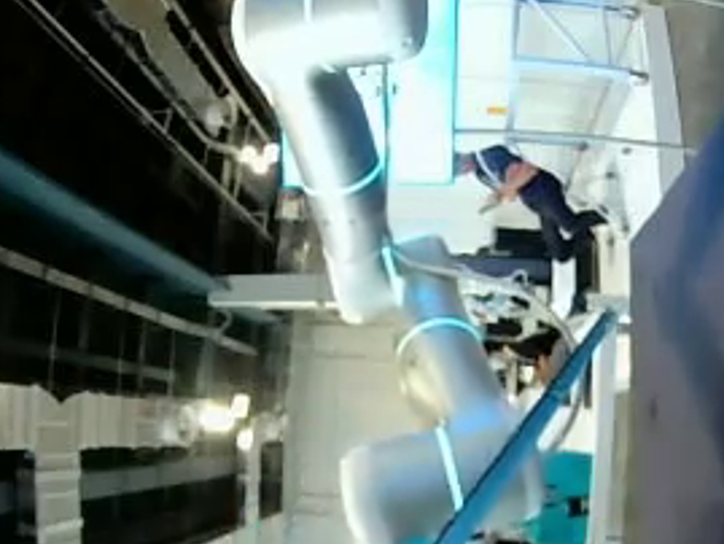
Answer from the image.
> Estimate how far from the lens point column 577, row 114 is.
3.77 metres
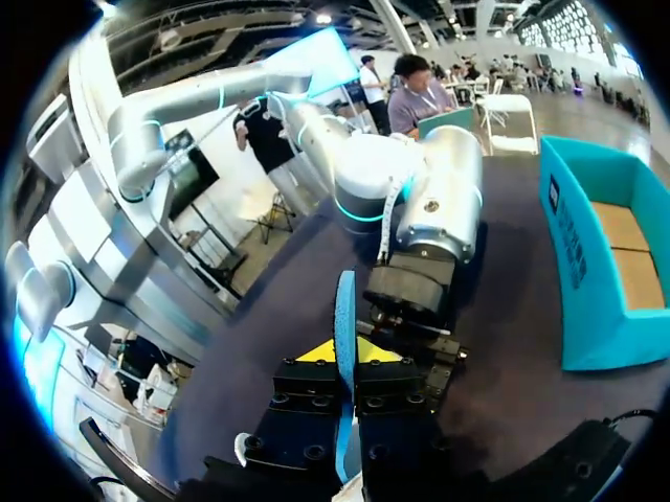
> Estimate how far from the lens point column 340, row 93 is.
3.69 metres
